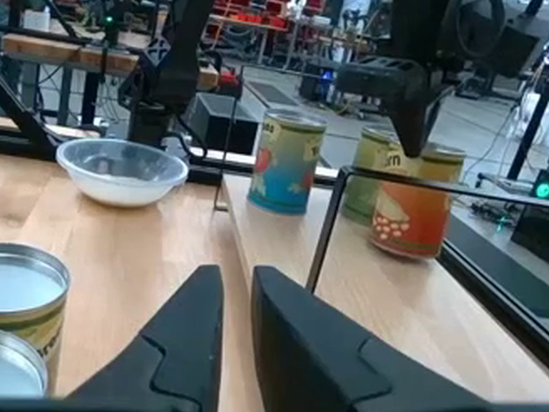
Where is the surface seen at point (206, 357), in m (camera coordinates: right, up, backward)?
(-0.009, -0.019, -0.067)

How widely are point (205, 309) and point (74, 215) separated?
52.8cm

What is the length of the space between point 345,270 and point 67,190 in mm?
346

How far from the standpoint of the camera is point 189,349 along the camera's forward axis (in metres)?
0.069

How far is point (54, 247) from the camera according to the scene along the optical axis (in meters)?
0.488

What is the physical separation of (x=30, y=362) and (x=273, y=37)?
4.346 meters

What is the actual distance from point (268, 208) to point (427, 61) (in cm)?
21.7

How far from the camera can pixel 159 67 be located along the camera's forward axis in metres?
0.670

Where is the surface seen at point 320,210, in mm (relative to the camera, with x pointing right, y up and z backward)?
(48, -5, -628)

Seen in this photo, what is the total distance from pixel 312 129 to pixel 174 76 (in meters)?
0.226

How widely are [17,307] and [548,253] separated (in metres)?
3.446

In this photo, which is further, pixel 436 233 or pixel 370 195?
pixel 370 195

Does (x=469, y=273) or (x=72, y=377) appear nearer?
(x=72, y=377)

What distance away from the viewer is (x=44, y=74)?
1864mm

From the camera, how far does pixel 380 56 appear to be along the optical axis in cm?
46.7

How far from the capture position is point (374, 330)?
421 millimetres

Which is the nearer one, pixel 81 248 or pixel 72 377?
pixel 72 377

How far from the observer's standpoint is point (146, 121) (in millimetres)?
718

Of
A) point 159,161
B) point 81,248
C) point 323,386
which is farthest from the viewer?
point 159,161

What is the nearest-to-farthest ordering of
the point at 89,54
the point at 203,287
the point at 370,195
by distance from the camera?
the point at 203,287 < the point at 370,195 < the point at 89,54

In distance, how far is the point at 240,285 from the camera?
0.512 metres

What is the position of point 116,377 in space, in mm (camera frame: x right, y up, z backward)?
(-18, -20, -60)

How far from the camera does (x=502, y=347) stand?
0.454 metres
